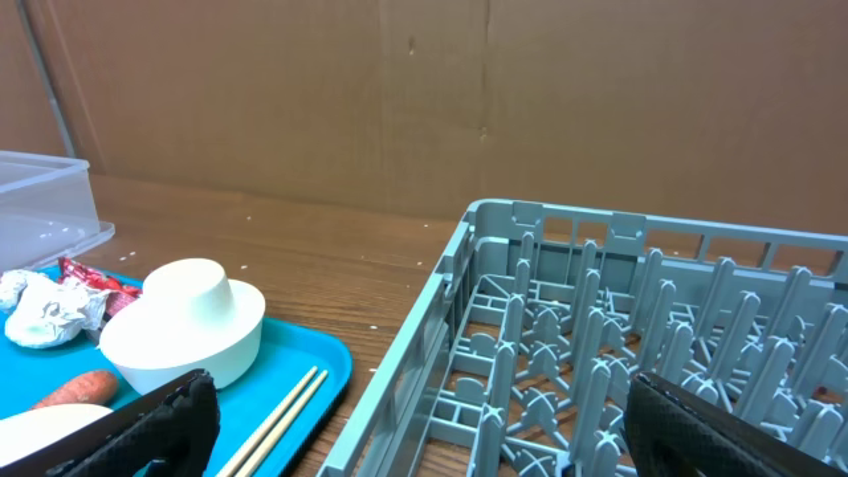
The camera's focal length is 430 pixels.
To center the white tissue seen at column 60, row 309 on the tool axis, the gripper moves 12.4 in left and 5.5 in down.
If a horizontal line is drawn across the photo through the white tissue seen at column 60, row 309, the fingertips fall below it.
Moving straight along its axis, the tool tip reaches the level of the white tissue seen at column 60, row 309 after 9.3 in.
